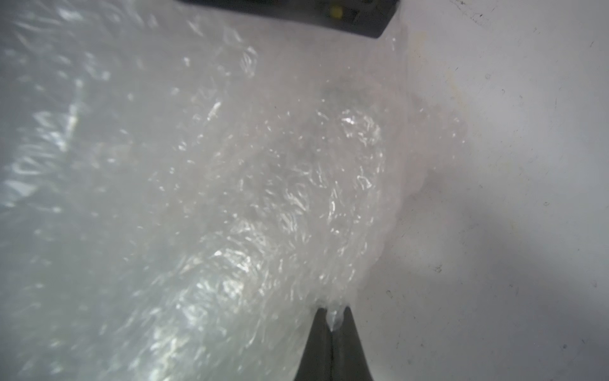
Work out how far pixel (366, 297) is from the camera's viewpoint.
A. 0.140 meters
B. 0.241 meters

A.

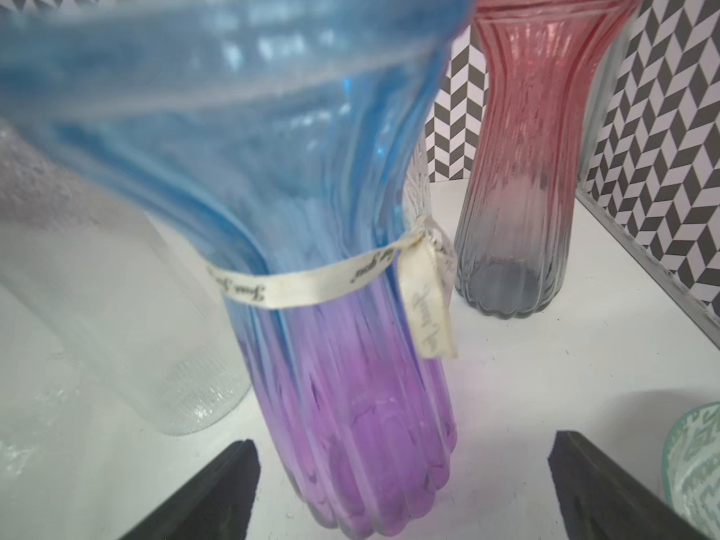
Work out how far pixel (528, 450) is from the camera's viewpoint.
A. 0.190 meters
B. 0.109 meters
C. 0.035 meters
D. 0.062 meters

A.

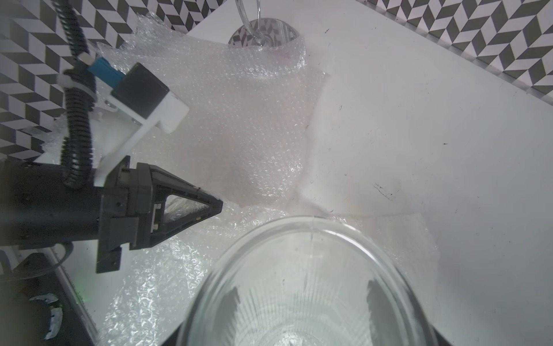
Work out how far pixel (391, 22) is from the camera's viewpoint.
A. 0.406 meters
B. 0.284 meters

A.

